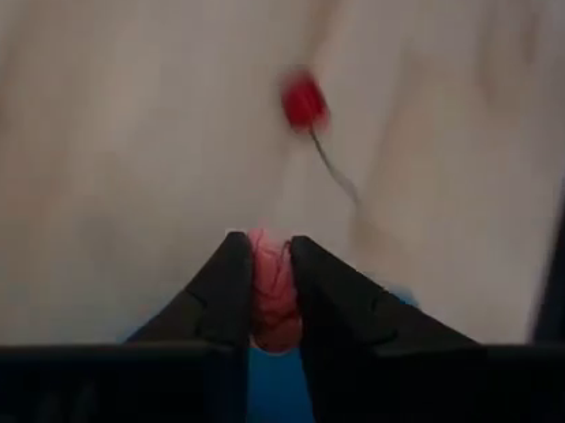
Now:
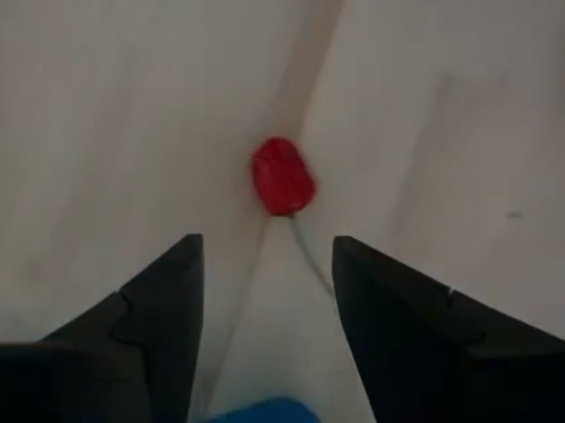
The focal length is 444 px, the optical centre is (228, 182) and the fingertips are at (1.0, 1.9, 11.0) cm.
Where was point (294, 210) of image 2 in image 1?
[312, 125]
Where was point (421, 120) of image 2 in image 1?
[392, 75]
